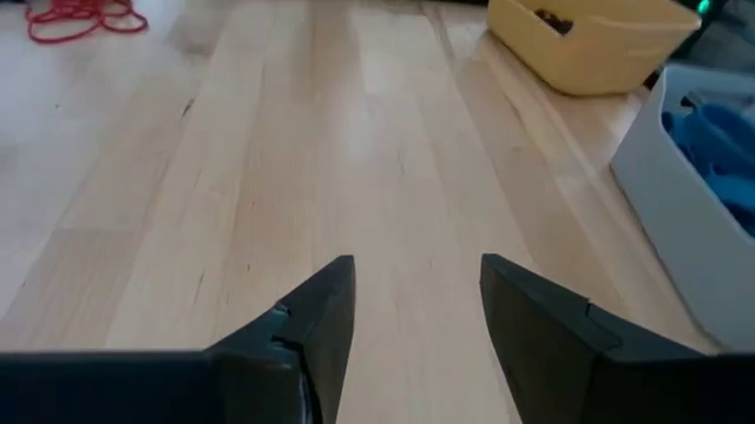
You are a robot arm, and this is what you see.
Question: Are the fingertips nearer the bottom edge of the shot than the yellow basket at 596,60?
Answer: Yes.

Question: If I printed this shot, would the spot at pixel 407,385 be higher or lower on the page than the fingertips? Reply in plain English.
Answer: In the shot, the spot at pixel 407,385 appears lower than the fingertips.

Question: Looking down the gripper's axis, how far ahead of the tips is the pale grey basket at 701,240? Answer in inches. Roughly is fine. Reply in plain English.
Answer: Ignoring sideways offset, the pale grey basket at 701,240 is ahead of the fingertips along the approach axis by 4 inches.

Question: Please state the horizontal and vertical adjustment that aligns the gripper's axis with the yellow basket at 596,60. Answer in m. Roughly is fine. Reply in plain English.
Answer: The sideways and vertical offset from the gripper's axis to the yellow basket at 596,60 is 0.20 metres right and 0.06 metres up.

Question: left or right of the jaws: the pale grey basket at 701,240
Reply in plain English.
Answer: From the hand's current position, the pale grey basket at 701,240 is to the right.

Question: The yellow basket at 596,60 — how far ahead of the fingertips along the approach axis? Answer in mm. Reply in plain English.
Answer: Ignoring sideways offset, the yellow basket at 596,60 is ahead of the fingertips along the approach axis by 297 millimetres.

